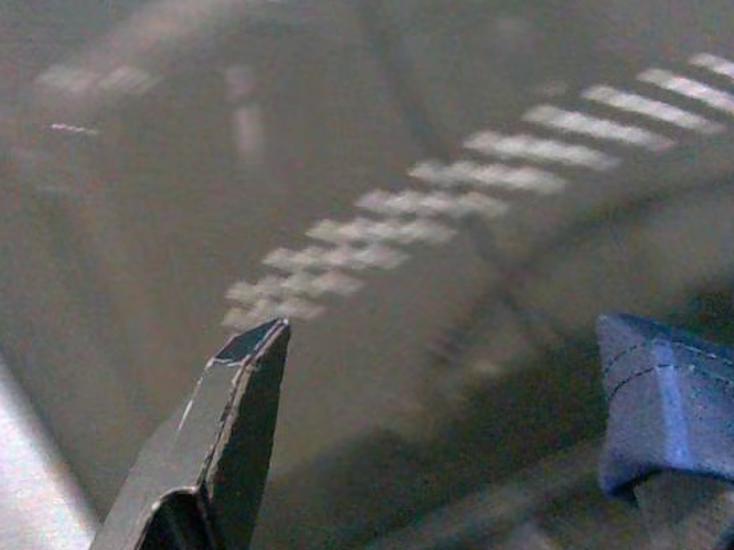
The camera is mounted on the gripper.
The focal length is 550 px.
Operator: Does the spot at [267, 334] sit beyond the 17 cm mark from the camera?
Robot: no
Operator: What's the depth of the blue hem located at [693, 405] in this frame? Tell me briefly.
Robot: Around 7.4 cm.
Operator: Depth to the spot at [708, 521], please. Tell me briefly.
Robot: Its depth is about 6.9 cm.
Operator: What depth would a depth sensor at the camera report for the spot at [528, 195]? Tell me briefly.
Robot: It's 19.7 cm away.
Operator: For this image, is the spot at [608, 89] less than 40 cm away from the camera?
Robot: yes
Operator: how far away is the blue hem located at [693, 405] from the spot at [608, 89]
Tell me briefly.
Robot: They're about 14.9 cm apart.
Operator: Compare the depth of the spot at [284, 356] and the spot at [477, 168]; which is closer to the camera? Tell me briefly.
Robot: The closer one is the spot at [284, 356].
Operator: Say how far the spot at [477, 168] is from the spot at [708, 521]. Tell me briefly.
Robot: 14.4 cm or so.
